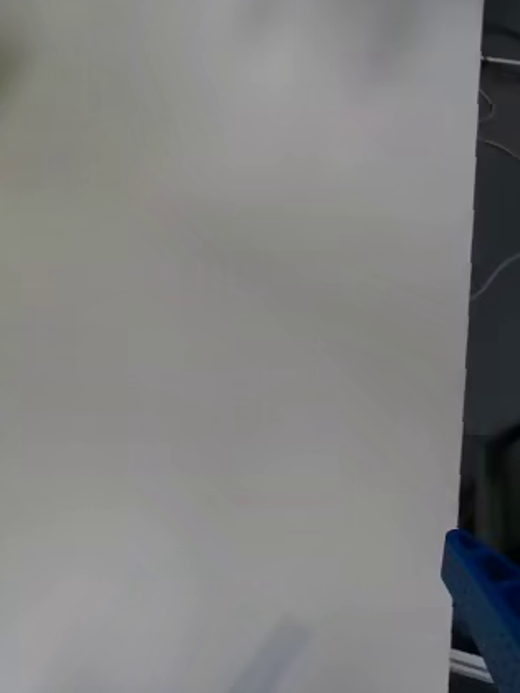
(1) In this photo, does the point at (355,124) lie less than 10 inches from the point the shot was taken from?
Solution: no
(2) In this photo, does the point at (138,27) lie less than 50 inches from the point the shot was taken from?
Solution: yes
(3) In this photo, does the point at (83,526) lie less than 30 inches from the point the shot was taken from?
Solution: yes
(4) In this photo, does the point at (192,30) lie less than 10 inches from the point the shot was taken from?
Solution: no
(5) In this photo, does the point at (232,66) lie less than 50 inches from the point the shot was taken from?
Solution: yes
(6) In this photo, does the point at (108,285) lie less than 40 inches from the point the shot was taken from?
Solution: yes
